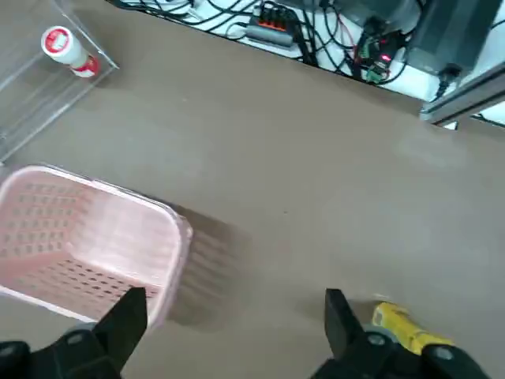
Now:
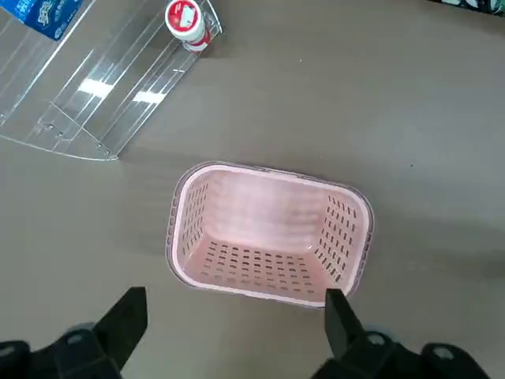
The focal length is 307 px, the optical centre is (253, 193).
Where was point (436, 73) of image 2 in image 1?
[312, 126]
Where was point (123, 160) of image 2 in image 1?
[7, 167]
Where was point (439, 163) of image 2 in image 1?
[313, 213]
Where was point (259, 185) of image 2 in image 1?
[127, 209]
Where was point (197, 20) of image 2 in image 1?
[68, 45]
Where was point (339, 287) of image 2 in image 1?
[151, 316]
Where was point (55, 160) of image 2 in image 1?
out of view
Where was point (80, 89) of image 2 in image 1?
out of view
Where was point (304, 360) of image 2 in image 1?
out of view
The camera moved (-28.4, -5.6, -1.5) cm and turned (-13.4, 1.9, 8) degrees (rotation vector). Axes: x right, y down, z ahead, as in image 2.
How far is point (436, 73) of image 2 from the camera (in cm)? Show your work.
Match in image 1: (312, 126)
Lens distortion: small
Corrected for the turn = (312, 126) rotated by (13.4, -1.9, -8) degrees = (290, 38)
Shift in x = 290 - 436 = -146 px
Pixels from centre = 290 - 253 = 37 px
Depth = (focal length · move right - pixels from centre · move ahead) / shift = (307 · (-28.4) - 37 · (-1.5)) / (-146) = (-8718.8 - (-55.5)) / (-146) = -8663.3 / (-146) = 59.3 cm
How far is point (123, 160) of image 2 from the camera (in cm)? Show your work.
Match in image 1: (7, 167)
Lens distortion: small
Corrected for the turn = (7, 167) rotated by (13.4, -1.9, -8) degrees = (-26, 129)
Shift in x = -26 - 123 = -149 px
Pixels from centre = -26 - 253 = -279 px
Depth = (focal length · move right - pixels from centre · move ahead) / shift = (307 · (-28.4) - (-279) · (-1.5)) / (-149) = (-8718.8 - 418.5) / (-149) = -9137.3 / (-149) = 61.3 cm
